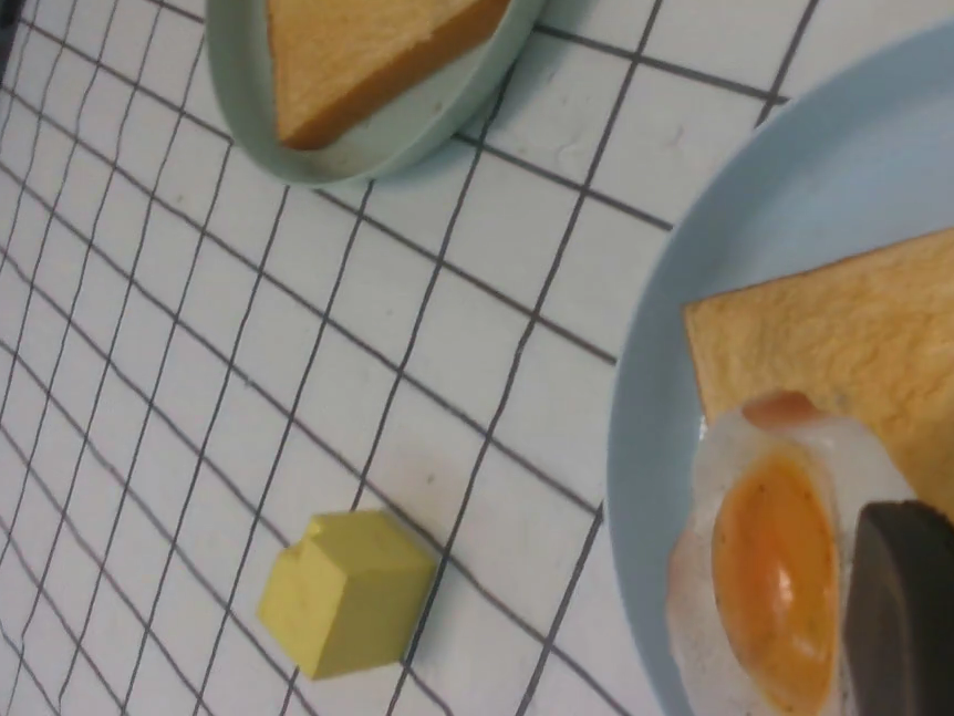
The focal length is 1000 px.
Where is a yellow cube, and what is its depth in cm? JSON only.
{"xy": [346, 587], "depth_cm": 30.5}
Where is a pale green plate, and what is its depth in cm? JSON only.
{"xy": [385, 144], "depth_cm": 37.1}
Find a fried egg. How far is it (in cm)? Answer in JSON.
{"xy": [794, 465], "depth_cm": 15.2}
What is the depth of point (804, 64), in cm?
26.4
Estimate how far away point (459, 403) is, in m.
0.340
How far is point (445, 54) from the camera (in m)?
0.346
